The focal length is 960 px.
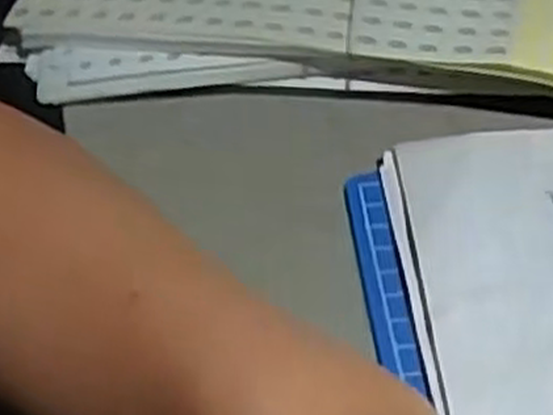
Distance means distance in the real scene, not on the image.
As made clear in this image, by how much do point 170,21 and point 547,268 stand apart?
17.1 cm

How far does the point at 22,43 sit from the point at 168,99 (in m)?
0.065

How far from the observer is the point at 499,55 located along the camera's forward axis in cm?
35.0

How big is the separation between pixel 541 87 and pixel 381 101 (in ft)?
0.197

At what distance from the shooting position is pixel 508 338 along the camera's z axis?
11.48 inches

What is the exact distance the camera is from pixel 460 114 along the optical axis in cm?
36.9

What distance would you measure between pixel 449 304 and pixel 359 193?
58 mm

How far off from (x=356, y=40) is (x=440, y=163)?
0.193ft

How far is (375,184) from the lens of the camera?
1.106 ft

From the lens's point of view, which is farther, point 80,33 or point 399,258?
point 80,33

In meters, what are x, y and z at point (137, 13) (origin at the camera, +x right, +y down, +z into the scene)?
(-0.056, -0.077, 0.379)

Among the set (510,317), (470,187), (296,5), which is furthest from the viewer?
(296,5)

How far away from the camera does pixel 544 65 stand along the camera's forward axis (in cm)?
34.1

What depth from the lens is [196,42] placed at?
0.369m

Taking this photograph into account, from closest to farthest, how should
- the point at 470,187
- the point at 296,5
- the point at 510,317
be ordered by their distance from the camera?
the point at 510,317 < the point at 470,187 < the point at 296,5

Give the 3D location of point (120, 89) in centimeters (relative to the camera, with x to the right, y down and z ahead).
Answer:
(-6.2, -4.7, 37.7)

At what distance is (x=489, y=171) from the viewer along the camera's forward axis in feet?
1.104

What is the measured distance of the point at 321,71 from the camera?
0.367m

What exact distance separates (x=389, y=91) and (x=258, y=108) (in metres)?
0.052

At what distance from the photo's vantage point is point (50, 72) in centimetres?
37.4

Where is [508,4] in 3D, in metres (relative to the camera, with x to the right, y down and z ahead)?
(0.092, -0.080, 0.378)

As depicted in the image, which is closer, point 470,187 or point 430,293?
point 430,293

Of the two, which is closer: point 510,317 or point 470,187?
point 510,317
